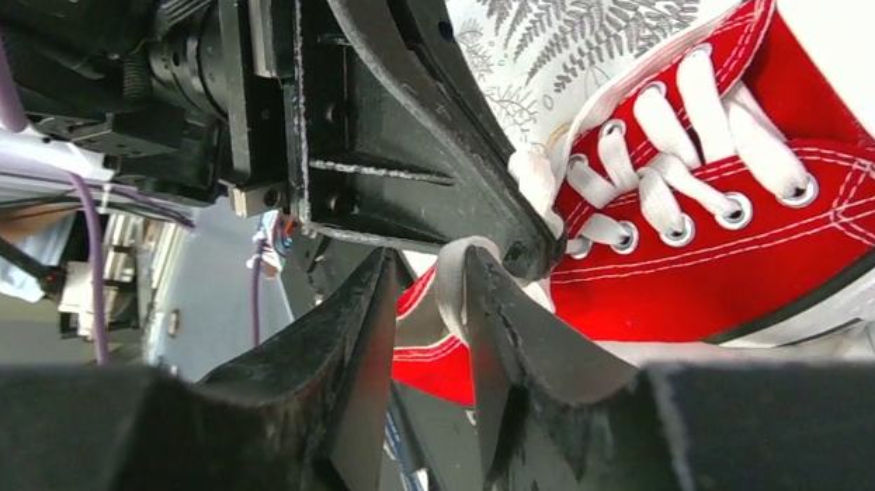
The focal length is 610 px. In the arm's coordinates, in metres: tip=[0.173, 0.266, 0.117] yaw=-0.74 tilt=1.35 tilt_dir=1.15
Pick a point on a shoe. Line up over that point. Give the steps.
Shoe: at (788, 169)
Spot straight below the gripper: (605, 281)
Offset right in the picture ≈ 0.057 m
Offset up in the picture ≈ 0.021 m
Picture right, in the arm's axes = (cos(yaw), sin(yaw)) = (cos(-0.74), sin(-0.74)) = (0.738, -0.674)
Picture up, in the arm's axes = (-sin(yaw), cos(yaw)) = (0.674, 0.738)
Move = offset right × picture right + offset up × picture up = 0.057 × (0.738, -0.674) + 0.021 × (0.674, 0.738) = (0.056, -0.023) m
Goal = tip + move = (0.173, 0.266) + (0.056, -0.023) = (0.229, 0.243) m
Length of the move = √(0.056² + (-0.023)²) = 0.061 m
Lined up before the move (within 0.02 m)? 0.061 ≥ 0.02, so no
